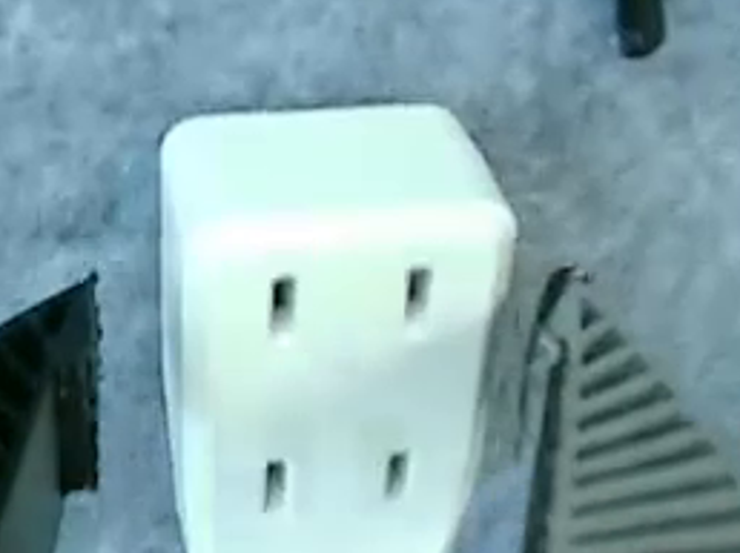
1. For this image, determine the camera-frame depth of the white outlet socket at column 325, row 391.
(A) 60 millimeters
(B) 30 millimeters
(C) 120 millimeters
C
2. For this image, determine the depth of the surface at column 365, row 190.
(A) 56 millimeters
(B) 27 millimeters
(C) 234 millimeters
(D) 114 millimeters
D
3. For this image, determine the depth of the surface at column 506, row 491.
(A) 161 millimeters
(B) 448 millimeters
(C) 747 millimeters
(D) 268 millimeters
A
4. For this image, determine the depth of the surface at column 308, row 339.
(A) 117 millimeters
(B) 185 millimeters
A
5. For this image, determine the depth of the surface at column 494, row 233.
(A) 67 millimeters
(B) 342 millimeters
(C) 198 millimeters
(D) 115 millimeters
D
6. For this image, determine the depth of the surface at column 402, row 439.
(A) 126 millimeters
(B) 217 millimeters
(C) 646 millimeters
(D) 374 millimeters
A
